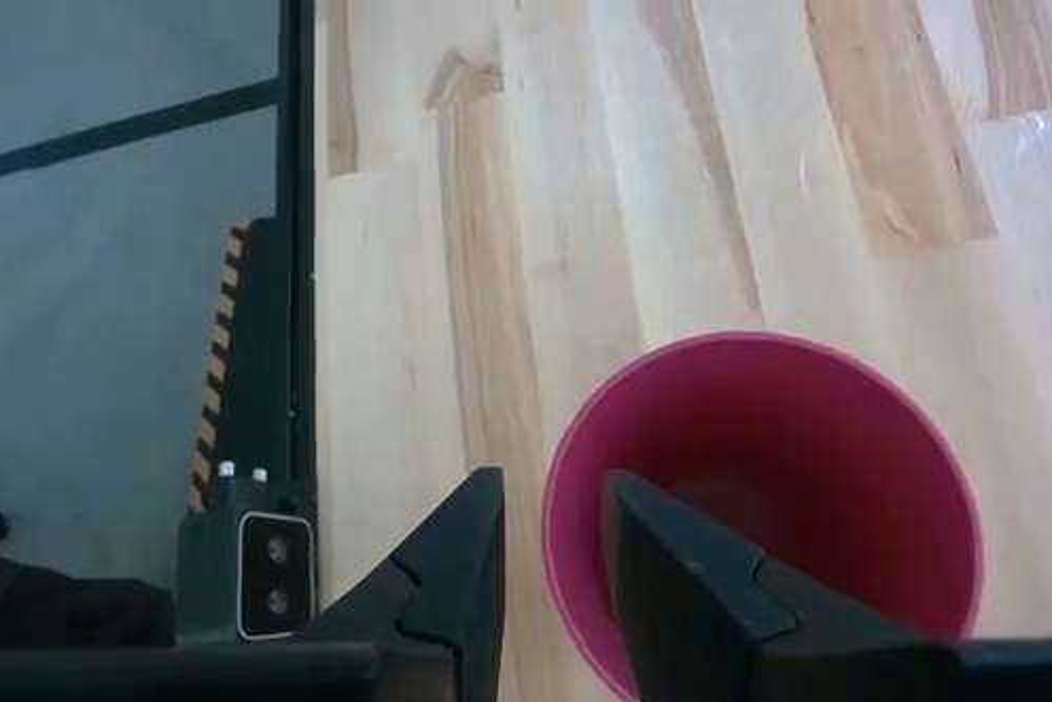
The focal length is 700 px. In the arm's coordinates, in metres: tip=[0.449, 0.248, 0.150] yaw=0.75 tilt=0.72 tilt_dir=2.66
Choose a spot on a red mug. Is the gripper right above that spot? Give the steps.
Red mug: pixel (754, 420)
Where the gripper would land: (652, 558)
Offset right in the image ≈ 0.032 m
Offset up in the image ≈ 0.024 m
Image right, in the arm's axes = (cos(yaw), sin(yaw)) = (cos(0.75), sin(0.75)) = (0.732, 0.682)
Image up, in the arm's axes = (-sin(yaw), cos(yaw)) = (-0.682, 0.732)
Move = offset right * image right + offset up * image up = 0.032 * (0.732, 0.682) + 0.024 * (-0.682, 0.732) = (0.007, 0.039) m
New position = tip + move = (0.449, 0.248) + (0.007, 0.039) = (0.456, 0.287) m
Length of the move = sqrt(0.007^2 + 0.039^2) = 0.040 m
Lined up (within 0.02 m)? 0.040 >= 0.02, so no
